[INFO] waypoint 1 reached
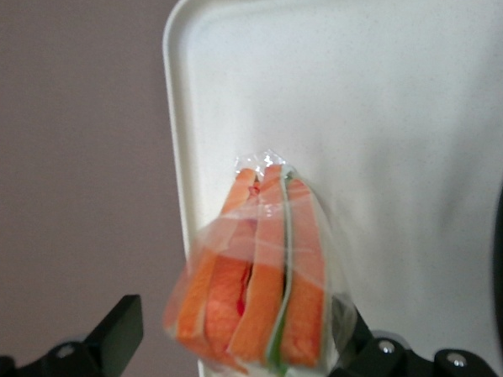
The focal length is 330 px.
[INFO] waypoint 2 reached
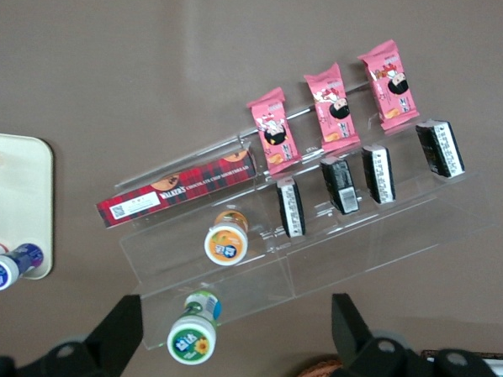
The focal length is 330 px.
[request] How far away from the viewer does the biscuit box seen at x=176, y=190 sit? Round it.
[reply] 47 cm.
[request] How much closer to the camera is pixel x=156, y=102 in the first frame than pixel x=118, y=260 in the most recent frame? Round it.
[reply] 41 cm.
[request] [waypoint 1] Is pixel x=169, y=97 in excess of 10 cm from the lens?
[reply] Yep.
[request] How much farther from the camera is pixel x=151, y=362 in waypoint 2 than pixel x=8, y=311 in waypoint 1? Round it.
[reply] 41 cm.
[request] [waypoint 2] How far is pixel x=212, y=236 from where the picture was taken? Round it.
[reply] 42 cm.
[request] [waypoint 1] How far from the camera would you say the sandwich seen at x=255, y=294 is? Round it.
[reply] 12 cm.
